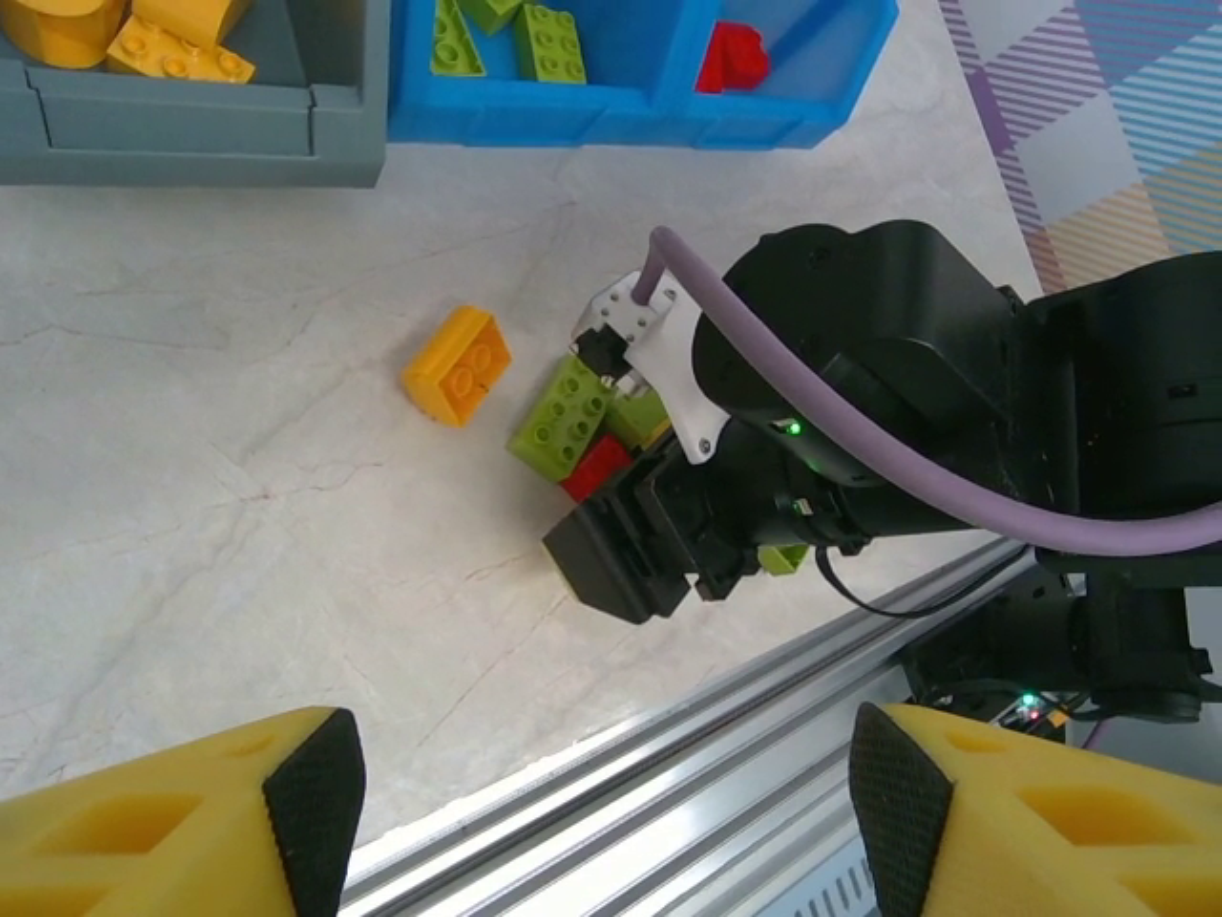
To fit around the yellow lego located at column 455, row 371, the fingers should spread 3.6 centimeters.
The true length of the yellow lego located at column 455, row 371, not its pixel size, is 5.2 centimeters.
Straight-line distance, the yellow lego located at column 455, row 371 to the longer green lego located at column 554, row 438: 6.0 centimeters.
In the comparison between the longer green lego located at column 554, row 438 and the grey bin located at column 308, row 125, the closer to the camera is the grey bin.
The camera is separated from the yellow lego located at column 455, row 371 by 34.0 centimeters.
